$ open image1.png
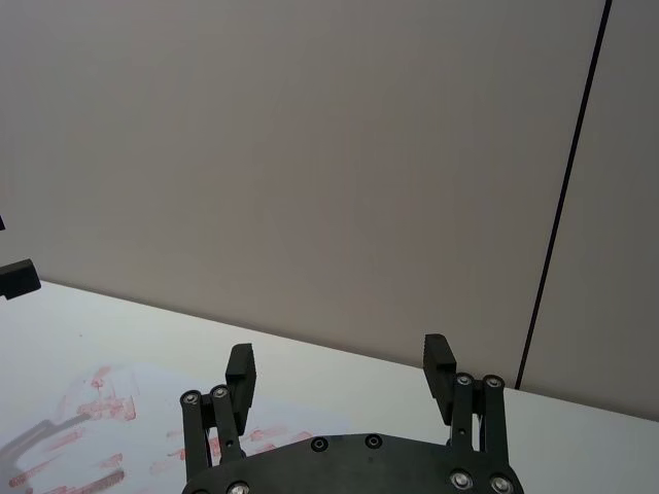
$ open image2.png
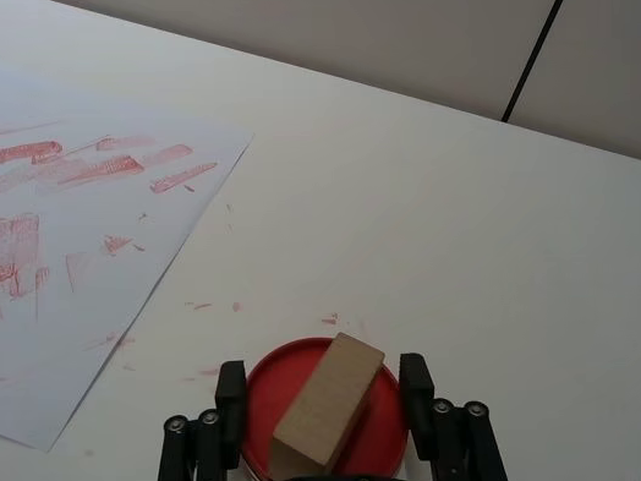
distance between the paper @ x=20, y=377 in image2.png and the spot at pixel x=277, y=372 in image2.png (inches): 4.1
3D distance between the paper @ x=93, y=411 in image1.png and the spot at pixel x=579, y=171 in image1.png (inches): 19.6
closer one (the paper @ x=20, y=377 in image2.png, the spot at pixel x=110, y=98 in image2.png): paper @ x=20, y=377 in image2.png
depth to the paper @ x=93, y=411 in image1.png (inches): 15.5
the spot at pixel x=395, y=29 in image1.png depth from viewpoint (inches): 13.6
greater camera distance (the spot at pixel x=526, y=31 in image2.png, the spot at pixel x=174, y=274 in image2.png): spot at pixel x=526, y=31 in image2.png
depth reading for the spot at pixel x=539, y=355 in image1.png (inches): 16.5
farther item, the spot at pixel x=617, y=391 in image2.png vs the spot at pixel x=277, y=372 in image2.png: spot at pixel x=617, y=391 in image2.png
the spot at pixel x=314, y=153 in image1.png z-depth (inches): 16.5
